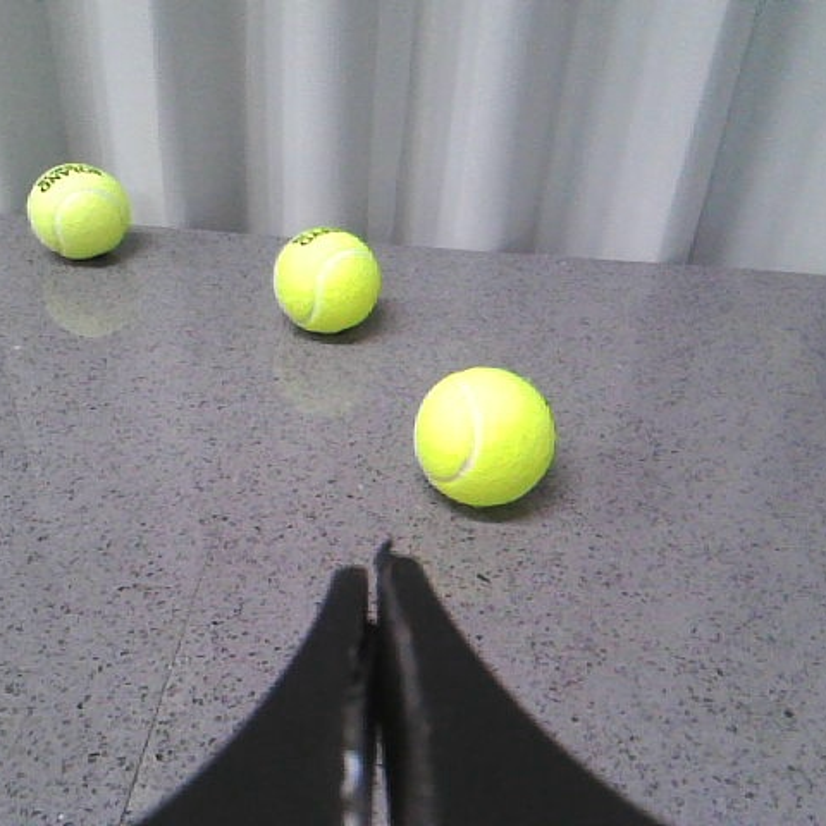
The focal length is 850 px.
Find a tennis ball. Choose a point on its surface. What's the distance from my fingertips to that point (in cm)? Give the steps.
Where the fingertips would meet: pixel (384, 625), depth ≈ 11.7 cm
Tennis ball: pixel (484, 425), depth ≈ 37.8 cm
Ahead = object depth − fingertip depth = 37.8 − 11.7 = 26.1 cm
Right of the fingertips ≈ 5.1 cm
Down from the fingertips ≈ -1.7 cm
Distance = √(ahead² + right² + down²) = √(26.1² + 5.1² + (-1.7)²) = 26.6 cm
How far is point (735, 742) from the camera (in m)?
0.311
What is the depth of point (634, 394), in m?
0.506
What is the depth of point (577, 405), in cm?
49.3
